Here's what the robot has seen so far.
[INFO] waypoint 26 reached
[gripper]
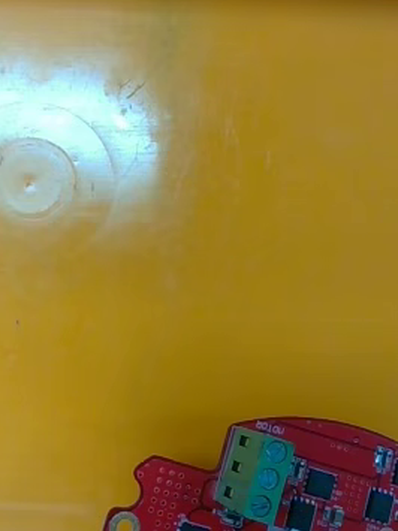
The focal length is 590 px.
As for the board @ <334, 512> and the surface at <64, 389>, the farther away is the surface at <64, 389>.
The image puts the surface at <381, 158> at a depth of 14 centimeters.
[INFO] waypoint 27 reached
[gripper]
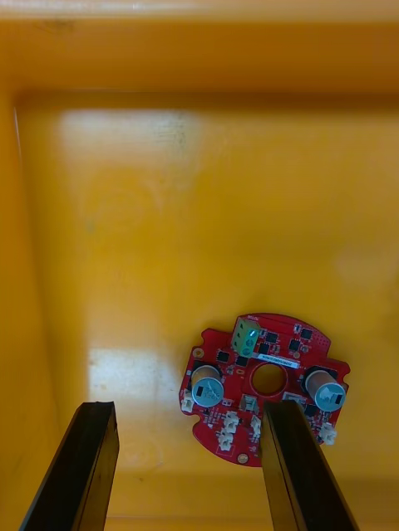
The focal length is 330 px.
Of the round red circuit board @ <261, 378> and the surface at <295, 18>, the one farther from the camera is the round red circuit board @ <261, 378>.
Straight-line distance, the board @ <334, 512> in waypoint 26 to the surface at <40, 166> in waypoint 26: 10 centimeters.
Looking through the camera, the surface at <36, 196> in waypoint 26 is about 14 centimeters away.
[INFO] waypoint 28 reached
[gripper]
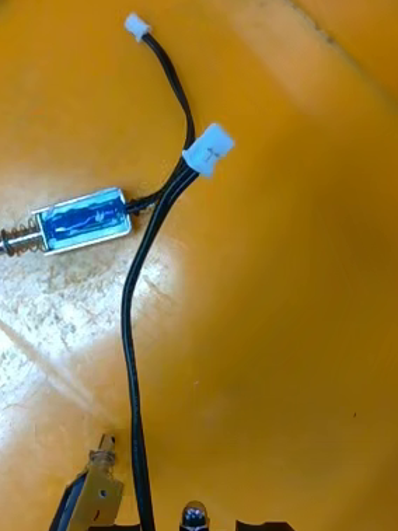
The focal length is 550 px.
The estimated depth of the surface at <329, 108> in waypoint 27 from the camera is 15 centimeters.
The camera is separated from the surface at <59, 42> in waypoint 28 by 19 centimeters.
